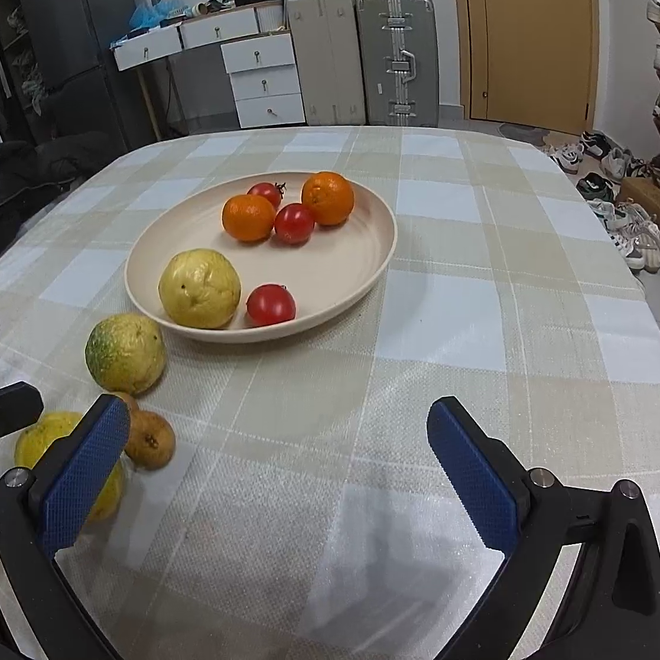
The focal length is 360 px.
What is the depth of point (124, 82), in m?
1.801
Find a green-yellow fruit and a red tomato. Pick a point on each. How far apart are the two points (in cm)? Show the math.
Green-yellow fruit: pixel (201, 288), depth ≈ 18.8 cm
Red tomato: pixel (269, 304), depth ≈ 19.6 cm
Gap across the image ≈ 3.7 cm
Depth gap = 19.6 − 18.8 = 0.8 cm
Distance = √(gap across the image² + depth gap²) = √(3.7² + 0.8²) = 3.8 cm
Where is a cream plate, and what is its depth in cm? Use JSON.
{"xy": [338, 266], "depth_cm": 24.8}
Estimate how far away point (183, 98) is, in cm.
218.6
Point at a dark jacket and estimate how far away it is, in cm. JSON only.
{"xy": [13, 178], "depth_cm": 64.6}
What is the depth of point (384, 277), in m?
0.236
